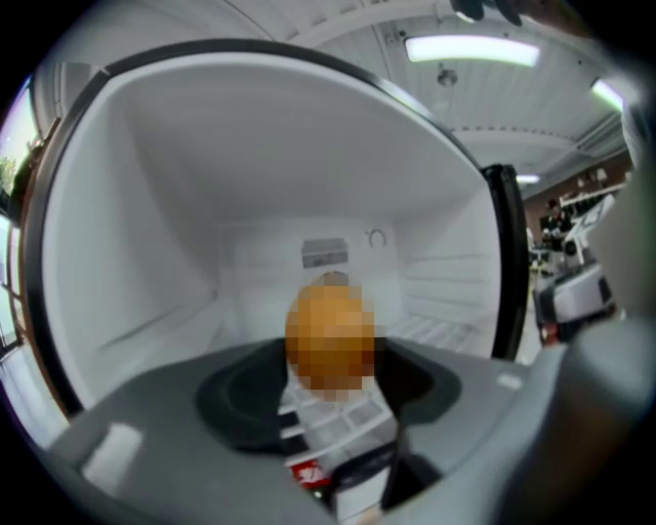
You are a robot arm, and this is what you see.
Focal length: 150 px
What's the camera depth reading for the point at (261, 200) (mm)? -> 160
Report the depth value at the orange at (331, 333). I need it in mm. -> 77
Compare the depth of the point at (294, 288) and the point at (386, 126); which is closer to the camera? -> point at (386, 126)
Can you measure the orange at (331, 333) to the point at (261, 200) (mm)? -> 156
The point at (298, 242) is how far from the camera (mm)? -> 246
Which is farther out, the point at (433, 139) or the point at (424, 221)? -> point at (424, 221)
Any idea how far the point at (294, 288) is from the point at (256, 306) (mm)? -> 64
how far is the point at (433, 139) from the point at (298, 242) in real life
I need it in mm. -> 214
